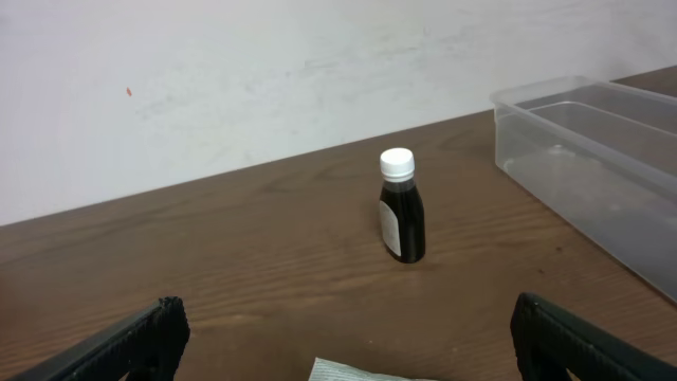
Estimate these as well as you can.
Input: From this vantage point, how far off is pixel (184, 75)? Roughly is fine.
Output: Approximately 0.52m.
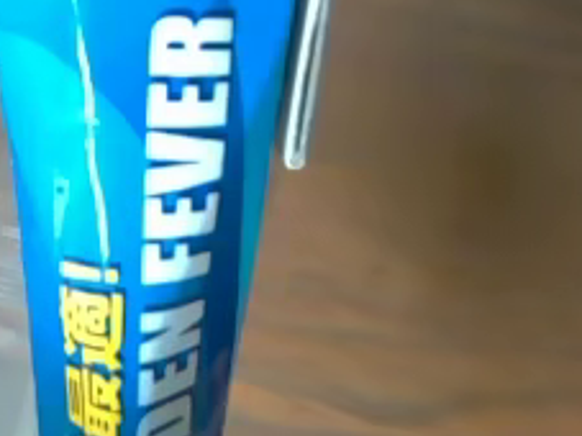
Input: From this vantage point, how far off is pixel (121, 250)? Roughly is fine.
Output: Approximately 0.06m.
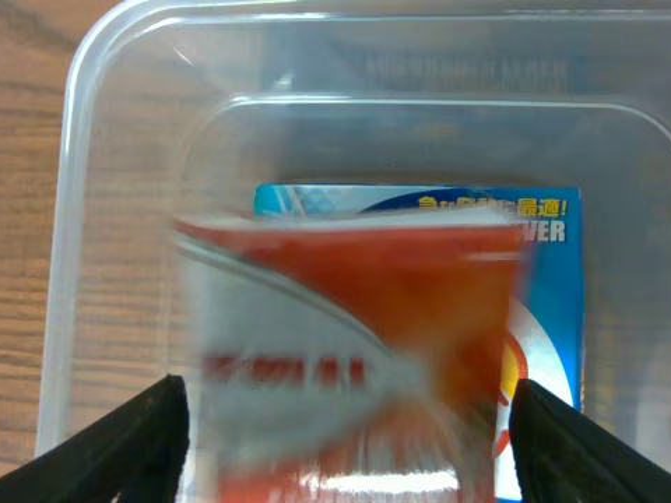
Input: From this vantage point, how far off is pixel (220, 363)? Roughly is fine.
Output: Approximately 0.10m.
